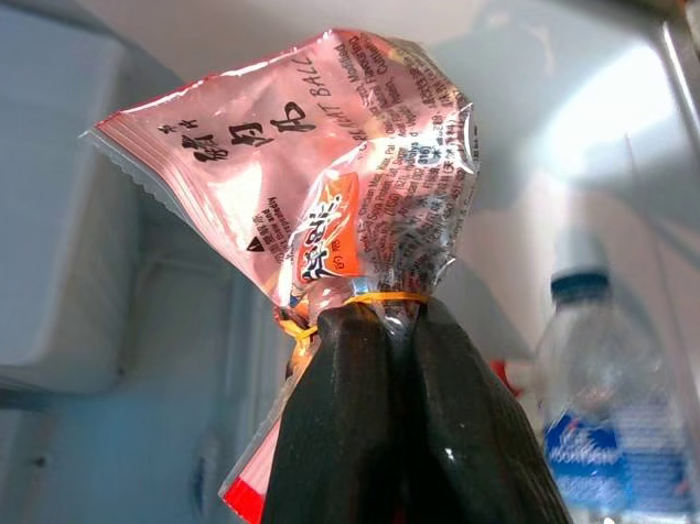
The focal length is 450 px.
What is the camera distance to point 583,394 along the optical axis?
0.21 meters

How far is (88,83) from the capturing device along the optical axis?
9.27 inches

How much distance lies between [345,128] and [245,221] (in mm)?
35

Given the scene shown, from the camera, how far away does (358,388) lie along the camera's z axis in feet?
0.21

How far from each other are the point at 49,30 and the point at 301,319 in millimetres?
235

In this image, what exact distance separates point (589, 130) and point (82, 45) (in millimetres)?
291

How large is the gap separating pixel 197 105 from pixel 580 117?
0.810 feet

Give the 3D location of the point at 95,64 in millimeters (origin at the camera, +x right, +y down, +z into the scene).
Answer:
(-138, -107, 240)

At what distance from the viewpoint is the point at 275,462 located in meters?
0.06

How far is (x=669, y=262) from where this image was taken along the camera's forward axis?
21.6cm

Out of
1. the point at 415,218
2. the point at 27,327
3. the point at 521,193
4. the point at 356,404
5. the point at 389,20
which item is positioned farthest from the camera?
the point at 521,193

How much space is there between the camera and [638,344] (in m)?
0.22

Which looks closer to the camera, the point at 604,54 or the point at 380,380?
the point at 380,380

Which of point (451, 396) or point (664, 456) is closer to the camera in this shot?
point (451, 396)

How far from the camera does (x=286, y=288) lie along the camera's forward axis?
0.11 meters

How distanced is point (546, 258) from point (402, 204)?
0.23 m

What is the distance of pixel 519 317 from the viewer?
308 millimetres

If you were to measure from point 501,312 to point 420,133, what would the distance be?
0.25 metres

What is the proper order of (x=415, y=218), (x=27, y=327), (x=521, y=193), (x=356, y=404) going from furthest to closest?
(x=521, y=193) > (x=27, y=327) > (x=415, y=218) > (x=356, y=404)

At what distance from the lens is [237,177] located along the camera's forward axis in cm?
11.6

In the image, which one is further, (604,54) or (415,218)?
(604,54)

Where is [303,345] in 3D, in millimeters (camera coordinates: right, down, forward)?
(-11, 19, 102)

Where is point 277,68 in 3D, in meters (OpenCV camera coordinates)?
(-0.018, -0.049, 0.112)
